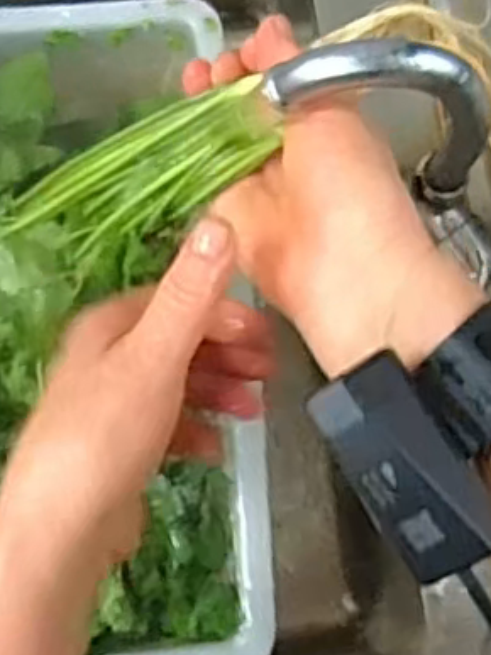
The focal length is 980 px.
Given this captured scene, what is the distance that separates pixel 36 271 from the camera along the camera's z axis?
1.290 feet

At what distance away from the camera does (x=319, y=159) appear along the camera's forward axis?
356 mm

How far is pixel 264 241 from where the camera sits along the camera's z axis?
1.181 ft

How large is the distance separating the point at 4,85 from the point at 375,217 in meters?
0.338

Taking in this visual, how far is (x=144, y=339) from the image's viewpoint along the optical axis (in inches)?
12.64

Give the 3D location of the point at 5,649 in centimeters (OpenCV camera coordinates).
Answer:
(-7.1, 9.5, 29.0)

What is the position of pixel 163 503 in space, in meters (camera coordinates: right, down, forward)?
(-0.047, 0.100, 0.559)

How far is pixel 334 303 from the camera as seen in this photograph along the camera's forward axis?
1.142 ft

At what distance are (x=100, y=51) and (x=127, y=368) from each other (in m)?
0.352

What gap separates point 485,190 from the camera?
514mm

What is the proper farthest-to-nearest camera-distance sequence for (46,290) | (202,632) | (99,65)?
(99,65)
(202,632)
(46,290)

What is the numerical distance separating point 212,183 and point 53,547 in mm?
165

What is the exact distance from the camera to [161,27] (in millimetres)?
616

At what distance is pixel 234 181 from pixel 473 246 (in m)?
0.133

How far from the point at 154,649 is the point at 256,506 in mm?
94

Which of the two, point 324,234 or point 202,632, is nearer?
point 324,234

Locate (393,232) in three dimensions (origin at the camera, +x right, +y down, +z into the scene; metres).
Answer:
(0.052, -0.033, 0.343)

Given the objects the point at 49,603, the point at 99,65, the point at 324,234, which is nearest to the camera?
the point at 49,603

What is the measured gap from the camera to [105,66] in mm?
610

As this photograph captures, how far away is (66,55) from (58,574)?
39.8 centimetres

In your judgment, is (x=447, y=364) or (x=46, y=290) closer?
(x=447, y=364)

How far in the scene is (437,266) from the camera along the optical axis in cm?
34.3

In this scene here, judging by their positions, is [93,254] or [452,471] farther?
[93,254]
